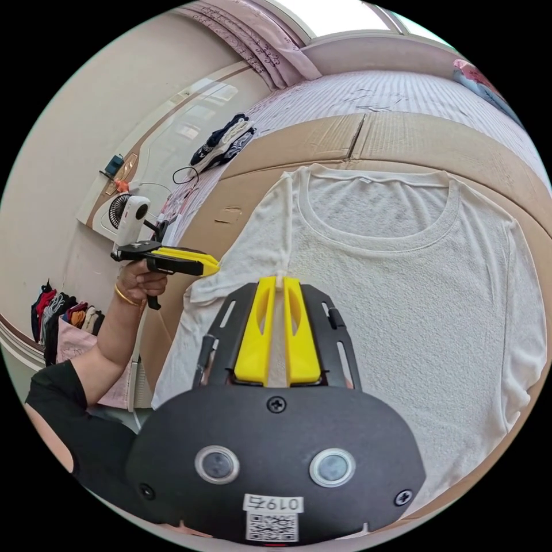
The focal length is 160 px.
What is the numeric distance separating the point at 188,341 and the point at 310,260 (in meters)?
0.326

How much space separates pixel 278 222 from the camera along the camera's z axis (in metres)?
0.304

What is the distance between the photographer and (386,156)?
0.225 metres

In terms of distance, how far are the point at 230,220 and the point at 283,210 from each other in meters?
0.187

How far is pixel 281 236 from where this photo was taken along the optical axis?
28.7 centimetres

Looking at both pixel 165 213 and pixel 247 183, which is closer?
pixel 247 183

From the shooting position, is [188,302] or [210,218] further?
[210,218]

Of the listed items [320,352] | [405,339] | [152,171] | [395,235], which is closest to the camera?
[320,352]

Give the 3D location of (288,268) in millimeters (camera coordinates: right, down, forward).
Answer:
(21, -20, 254)

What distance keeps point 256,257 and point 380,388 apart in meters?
0.279

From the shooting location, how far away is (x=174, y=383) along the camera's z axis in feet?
1.067

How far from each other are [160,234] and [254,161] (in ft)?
2.208

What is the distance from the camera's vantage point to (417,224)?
0.165 m

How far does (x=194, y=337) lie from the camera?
329 millimetres

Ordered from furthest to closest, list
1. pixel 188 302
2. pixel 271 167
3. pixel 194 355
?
pixel 271 167 → pixel 188 302 → pixel 194 355

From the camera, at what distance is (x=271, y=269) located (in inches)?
10.63

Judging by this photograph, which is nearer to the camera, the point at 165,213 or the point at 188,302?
the point at 188,302

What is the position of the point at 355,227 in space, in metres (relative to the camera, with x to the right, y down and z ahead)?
(0.119, -0.078, 0.216)

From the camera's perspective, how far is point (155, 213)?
96.9cm

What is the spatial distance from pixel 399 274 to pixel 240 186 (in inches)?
20.23

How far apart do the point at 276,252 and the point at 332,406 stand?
254 mm

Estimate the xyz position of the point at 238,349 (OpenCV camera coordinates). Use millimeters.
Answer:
(-16, 31, 69)

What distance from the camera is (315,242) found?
0.243 m
